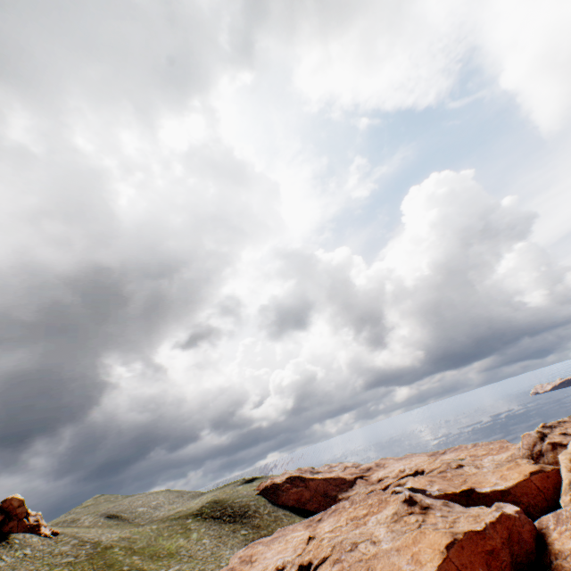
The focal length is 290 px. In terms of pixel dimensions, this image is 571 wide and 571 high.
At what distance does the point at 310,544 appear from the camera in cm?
4378

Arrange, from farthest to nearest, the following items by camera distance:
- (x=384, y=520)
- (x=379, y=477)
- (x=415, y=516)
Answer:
(x=379, y=477)
(x=384, y=520)
(x=415, y=516)

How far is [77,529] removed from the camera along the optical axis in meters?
63.8

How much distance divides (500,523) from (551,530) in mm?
7963

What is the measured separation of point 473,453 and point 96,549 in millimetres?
92028

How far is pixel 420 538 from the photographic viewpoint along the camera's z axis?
3625cm

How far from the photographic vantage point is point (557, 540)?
1471 inches

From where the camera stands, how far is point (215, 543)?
54875 mm

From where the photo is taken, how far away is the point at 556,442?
2400 inches

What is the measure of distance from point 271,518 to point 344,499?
18902 mm

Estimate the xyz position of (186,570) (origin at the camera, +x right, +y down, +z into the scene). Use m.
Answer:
(-16.38, 46.93, 47.00)

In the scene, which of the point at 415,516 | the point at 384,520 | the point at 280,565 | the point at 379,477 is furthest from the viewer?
the point at 379,477

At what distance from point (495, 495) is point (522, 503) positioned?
3916mm

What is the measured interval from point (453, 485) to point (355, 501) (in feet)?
66.1

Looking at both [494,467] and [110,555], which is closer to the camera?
[110,555]

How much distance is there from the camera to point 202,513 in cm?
6662

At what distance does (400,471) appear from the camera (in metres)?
72.6

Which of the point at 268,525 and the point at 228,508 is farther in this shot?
the point at 228,508

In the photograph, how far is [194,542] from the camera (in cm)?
5550

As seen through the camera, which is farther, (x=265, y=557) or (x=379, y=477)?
(x=379, y=477)

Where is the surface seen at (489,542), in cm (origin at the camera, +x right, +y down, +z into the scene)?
(2488, 3130, 3484)

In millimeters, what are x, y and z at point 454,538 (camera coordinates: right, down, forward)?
(19838, 29679, 33500)

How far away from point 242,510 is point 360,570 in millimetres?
38248
